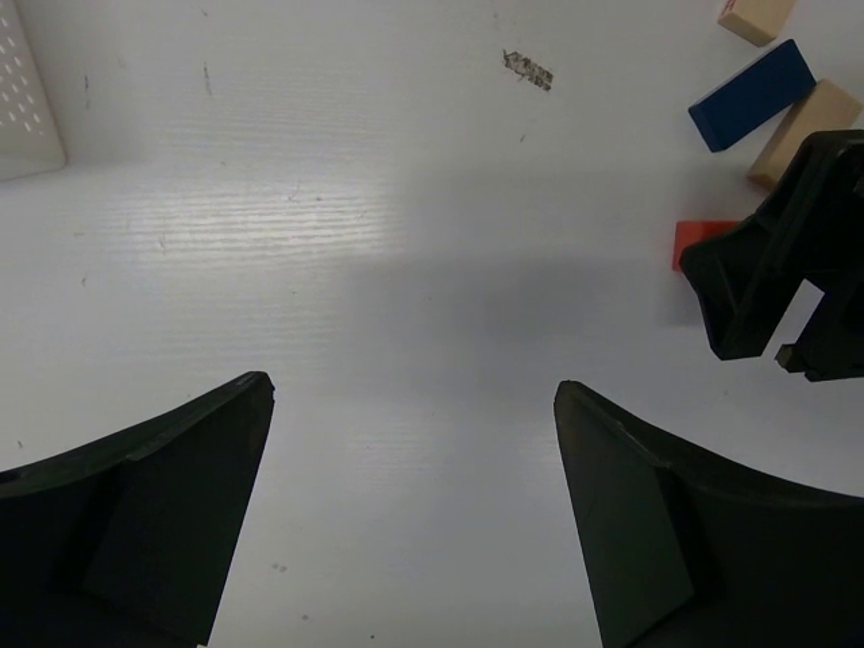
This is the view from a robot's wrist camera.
If we only count the gripper's forward direction, how far is the blue block located at x=778, y=80 from the fingertips (centimeters)?
20.6 centimeters along the approach axis.

Is the brown block located at x=758, y=20 on the left or right of the gripper as seen in the photo?
For the brown block located at x=758, y=20, it's right.

L/R offset to the blue block located at x=778, y=80 from the tips (centimeters)?
19.3 centimeters to the right, roughly.

Is the gripper going to be short of the brown block located at x=758, y=20 even after moving 9 centimeters in the direction it points?
yes

